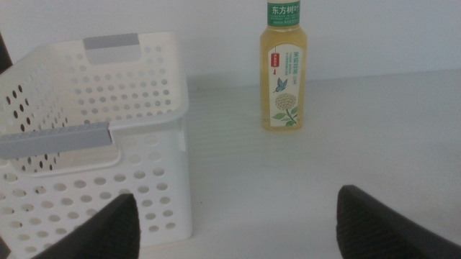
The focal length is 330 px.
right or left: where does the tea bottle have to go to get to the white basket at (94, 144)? Left
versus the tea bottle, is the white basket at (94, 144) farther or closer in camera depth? Closer
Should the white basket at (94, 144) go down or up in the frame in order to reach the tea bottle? Up
